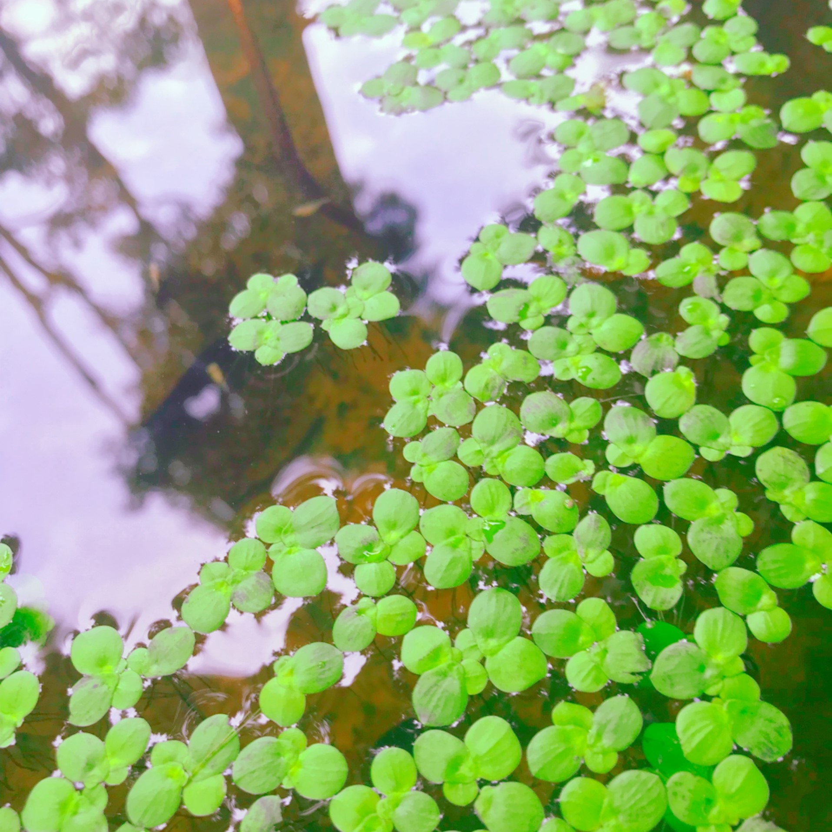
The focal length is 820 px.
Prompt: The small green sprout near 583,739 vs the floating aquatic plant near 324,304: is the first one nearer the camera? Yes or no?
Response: yes

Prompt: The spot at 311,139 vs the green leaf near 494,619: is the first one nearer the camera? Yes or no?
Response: no

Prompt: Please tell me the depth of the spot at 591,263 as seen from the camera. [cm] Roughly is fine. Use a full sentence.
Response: Relative to the camera, the spot at 591,263 sits at a depth of 10 cm.

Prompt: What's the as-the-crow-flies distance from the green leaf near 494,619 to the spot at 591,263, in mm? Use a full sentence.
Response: The 3D distance between the green leaf near 494,619 and the spot at 591,263 comes to 45 mm.

